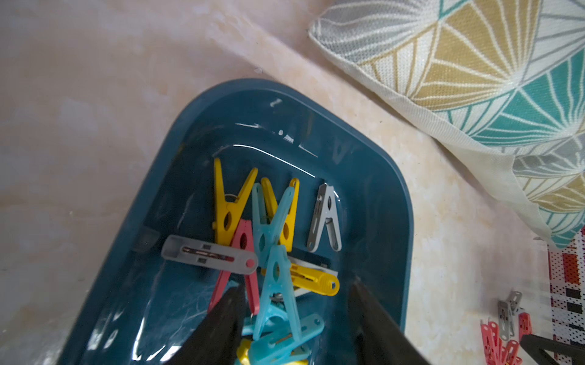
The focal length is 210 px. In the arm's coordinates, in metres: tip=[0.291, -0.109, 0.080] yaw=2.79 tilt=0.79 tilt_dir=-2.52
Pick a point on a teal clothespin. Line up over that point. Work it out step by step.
Teal clothespin: pixel (279, 275)
Going straight down, the gripper lands at: (261, 273)
Error right in the picture ≈ 0.011 m
Error up in the picture ≈ -0.001 m
Picture right, in the arm's axes = (cos(yaw), sin(yaw)) = (cos(2.79), sin(2.79)) = (-0.939, 0.344)
Picture up, in the arm's axes = (-sin(yaw), cos(yaw)) = (-0.344, -0.939)
Move = error right · picture right + error up · picture up = 0.011 · (-0.939, 0.344) + (-0.001) · (-0.344, -0.939) = (-0.010, 0.005) m
New position = tip + move = (0.291, -0.109) + (-0.010, 0.005) = (0.281, -0.104) m
Distance to move = √((-0.010)² + 0.005²) = 0.011 m
Lined up before moving (within 0.02 m)? 0.011 < 0.02, so yes
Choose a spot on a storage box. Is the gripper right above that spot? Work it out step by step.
Storage box: pixel (240, 94)
Going straight down, the gripper lands at: (261, 273)
Error right in the picture ≈ -0.027 m
Error up in the picture ≈ 0.089 m
Picture right, in the arm's axes = (cos(yaw), sin(yaw)) = (cos(2.79), sin(2.79)) = (-0.939, 0.344)
Picture up, in the arm's axes = (-sin(yaw), cos(yaw)) = (-0.344, -0.939)
Move = error right · picture right + error up · picture up = -0.027 · (-0.939, 0.344) + 0.089 · (-0.344, -0.939) = (-0.005, -0.093) m
New position = tip + move = (0.291, -0.109) + (-0.005, -0.093) = (0.286, -0.202) m
Distance to move = √((-0.005)² + (-0.093)²) = 0.093 m
Lined up (within 0.02 m)? 0.093 ≥ 0.02, so no
